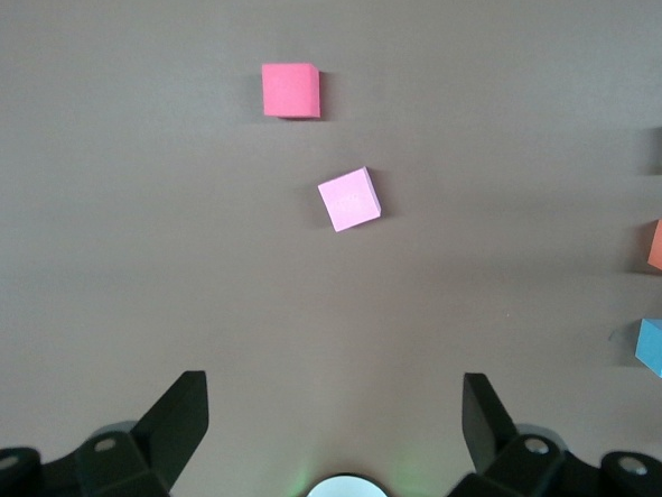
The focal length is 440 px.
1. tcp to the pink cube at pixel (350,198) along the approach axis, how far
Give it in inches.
15.1 in
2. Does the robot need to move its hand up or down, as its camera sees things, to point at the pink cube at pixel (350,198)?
Up
